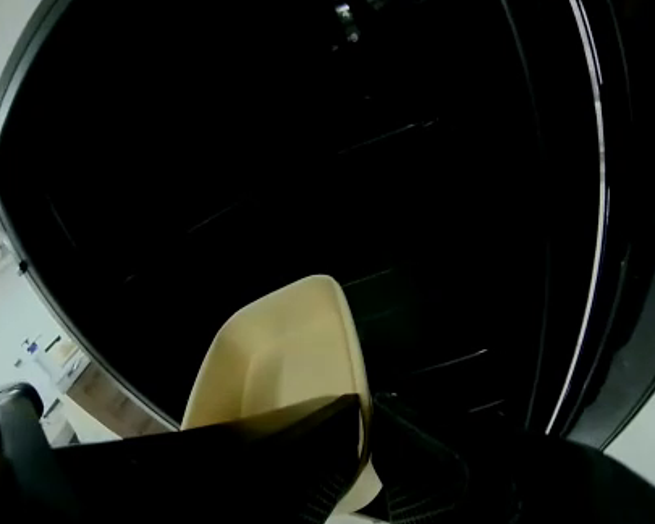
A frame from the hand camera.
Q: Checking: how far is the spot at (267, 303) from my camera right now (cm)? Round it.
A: I'd estimate 20 cm.
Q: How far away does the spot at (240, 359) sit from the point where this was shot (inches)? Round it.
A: Looks like 8 in.
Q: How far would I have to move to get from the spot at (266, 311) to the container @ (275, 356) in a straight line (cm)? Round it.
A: About 4 cm.
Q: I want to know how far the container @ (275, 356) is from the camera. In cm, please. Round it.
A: That's 19 cm.
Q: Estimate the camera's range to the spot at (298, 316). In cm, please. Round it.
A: 20 cm.
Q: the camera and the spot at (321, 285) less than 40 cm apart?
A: yes
